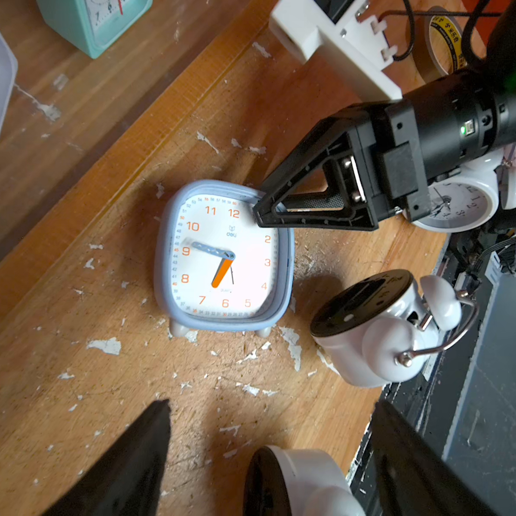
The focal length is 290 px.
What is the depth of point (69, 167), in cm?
17.8
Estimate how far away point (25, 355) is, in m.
0.16
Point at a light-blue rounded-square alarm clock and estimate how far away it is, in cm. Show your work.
Pixel: (224, 265)
Edges: (220, 331), (229, 183)
Apparent span = sqrt((229 - 220)^2 + (331 - 183)^2) = 148 px
Actual span ≈ 8.9 cm
Distance = focal length * actual span / apparent span = 290 * 8.9 / 148 = 17.4 cm
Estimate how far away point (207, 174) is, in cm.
22.2
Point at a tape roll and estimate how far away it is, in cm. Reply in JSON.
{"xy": [436, 52], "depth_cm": 38.6}
